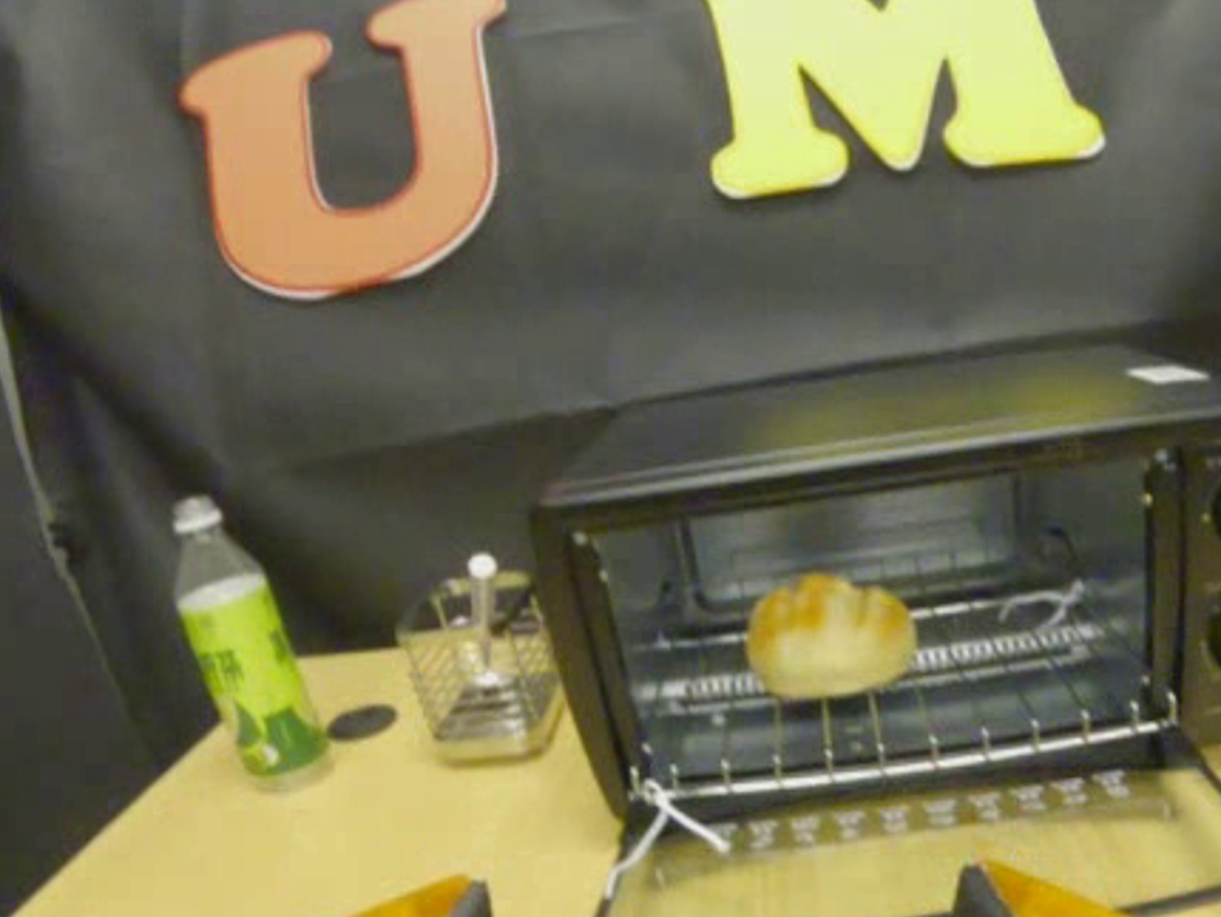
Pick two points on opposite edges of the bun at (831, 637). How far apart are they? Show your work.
Real size: about 7.4 cm
Edges: (745, 637), (915, 637)
Size in the image = 915 - 745 = 170 px
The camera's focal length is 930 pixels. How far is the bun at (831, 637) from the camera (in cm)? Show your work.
Distance = focal length * real size / size in the image = 930 * 7.4 / 170 = 40.5 cm
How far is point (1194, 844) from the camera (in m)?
0.336
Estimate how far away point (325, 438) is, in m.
0.752
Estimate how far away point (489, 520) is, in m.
0.766
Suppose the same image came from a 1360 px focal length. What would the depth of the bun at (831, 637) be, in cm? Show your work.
Distance = focal length * real size / size in the image = 1360 * 7.4 / 170 = 59.2 cm
